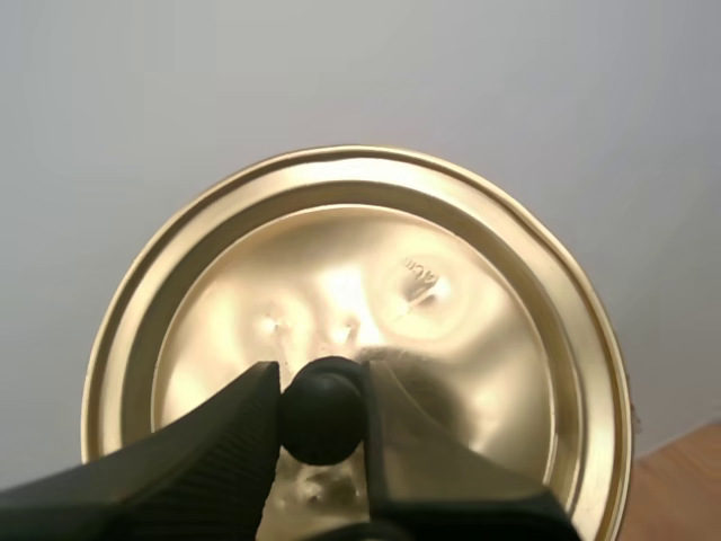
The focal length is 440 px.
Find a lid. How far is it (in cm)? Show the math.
Pixel: (354, 253)
Edge pixels: (120, 285), (621, 364)
Size in the image = √((621 - 120)² + (364 - 285)²) = 507 px
True size ≈ 15.7 cm
Depth = focal length × true size / size in the image = 440 × 15.7 / 507 = 13.6 cm
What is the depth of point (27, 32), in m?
0.253
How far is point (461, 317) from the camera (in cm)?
13.8
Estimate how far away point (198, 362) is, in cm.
14.8
